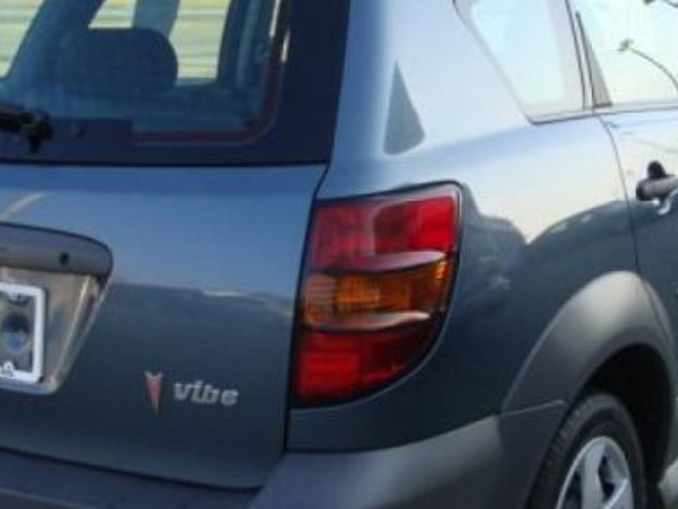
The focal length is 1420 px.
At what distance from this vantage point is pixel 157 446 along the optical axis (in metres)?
2.61

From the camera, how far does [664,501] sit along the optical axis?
11.5ft

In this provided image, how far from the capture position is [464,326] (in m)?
2.63

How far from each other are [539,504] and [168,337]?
0.85m

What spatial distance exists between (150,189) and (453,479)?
774 millimetres

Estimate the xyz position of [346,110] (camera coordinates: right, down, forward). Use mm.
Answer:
(13, -266, 2616)

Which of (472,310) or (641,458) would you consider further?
(641,458)

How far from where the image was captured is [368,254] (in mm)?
2522

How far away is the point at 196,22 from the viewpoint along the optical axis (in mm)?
3096

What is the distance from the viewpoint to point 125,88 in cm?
285

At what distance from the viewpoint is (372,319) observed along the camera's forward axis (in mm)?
2525

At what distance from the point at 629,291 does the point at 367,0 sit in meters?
0.92

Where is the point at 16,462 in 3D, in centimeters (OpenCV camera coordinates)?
(-62, 40, 272)

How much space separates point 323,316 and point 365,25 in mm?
580

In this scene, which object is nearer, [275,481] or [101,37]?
[275,481]

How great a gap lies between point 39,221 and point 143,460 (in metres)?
0.49

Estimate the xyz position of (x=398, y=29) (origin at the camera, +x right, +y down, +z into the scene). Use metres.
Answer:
(0.11, -0.43, 2.73)

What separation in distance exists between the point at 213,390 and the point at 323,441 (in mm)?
218

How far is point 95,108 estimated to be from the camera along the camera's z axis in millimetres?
2820

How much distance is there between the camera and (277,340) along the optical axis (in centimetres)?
252

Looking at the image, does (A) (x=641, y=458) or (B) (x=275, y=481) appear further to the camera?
(A) (x=641, y=458)
